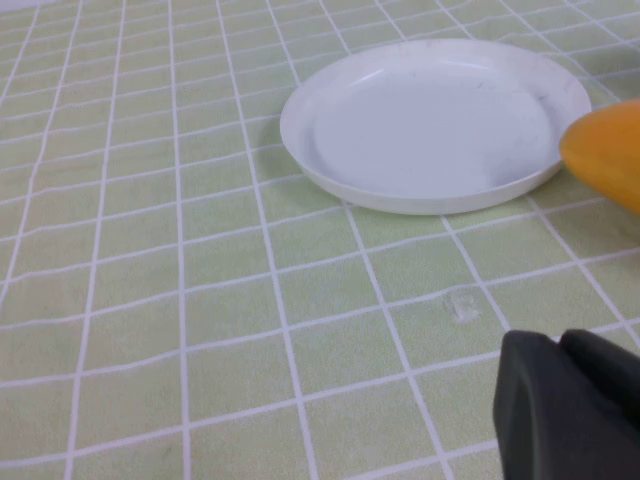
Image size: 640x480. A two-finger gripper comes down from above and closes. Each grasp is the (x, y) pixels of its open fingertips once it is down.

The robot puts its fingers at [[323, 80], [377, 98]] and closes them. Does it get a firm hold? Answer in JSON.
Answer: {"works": true}

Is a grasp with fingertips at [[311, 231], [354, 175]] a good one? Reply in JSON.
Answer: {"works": true}

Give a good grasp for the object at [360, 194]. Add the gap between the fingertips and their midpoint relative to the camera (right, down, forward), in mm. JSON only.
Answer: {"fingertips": [[266, 199], [356, 162]], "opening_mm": 61, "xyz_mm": [-2, -40, 363]}

